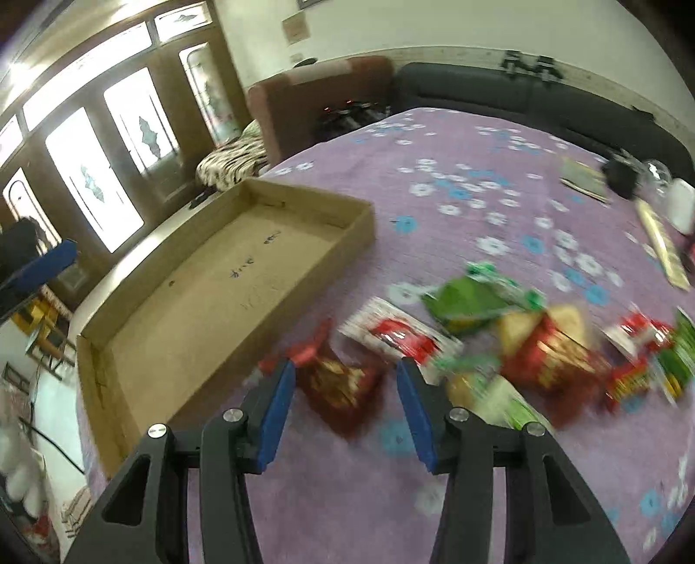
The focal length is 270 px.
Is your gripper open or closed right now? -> Open
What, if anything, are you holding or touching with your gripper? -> A dark red packet is between my fingers, but it doesn't look firmly gripped.
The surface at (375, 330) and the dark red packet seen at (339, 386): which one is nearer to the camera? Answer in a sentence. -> The dark red packet seen at (339, 386) is nearer.
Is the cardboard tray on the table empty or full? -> Empty
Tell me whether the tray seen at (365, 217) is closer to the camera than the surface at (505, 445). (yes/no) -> no
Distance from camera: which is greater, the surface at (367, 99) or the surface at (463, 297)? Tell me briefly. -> the surface at (367, 99)
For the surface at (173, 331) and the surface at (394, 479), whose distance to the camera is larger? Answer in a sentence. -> I think the surface at (173, 331).
